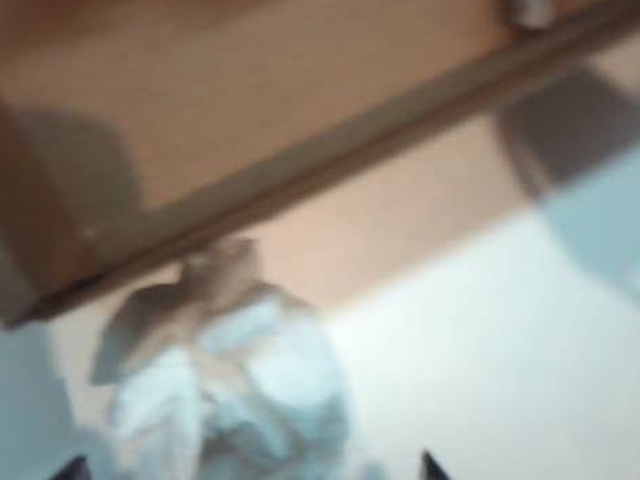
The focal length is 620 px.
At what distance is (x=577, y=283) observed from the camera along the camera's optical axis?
0.584ft

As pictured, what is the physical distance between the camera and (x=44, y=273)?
0.09 metres

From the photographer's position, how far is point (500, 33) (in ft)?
0.56

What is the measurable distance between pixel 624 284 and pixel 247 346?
115 millimetres

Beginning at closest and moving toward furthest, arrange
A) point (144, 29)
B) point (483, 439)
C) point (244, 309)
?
point (244, 309), point (144, 29), point (483, 439)

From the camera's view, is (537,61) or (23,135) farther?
(537,61)

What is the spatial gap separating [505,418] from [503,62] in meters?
0.10

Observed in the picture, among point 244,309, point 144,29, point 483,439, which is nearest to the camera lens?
point 244,309

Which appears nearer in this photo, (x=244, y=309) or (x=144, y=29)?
(x=244, y=309)

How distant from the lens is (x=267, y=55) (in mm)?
156

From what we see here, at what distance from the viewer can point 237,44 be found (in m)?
0.15

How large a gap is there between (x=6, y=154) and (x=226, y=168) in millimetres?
49

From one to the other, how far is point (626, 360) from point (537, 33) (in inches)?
3.79

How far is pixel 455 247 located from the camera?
169 millimetres

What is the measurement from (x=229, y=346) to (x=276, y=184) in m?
0.05

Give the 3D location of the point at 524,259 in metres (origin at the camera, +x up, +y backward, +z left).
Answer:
(-0.006, -0.174, -0.057)

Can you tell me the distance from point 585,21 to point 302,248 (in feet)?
0.34

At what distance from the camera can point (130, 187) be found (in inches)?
5.85

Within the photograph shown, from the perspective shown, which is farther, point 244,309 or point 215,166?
point 215,166

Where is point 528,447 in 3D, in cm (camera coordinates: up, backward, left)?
(-5.7, -17.3, -5.7)

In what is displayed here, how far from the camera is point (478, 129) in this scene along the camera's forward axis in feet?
0.56

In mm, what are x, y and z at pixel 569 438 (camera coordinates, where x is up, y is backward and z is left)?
(-55, -176, -70)

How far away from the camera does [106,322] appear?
146 mm
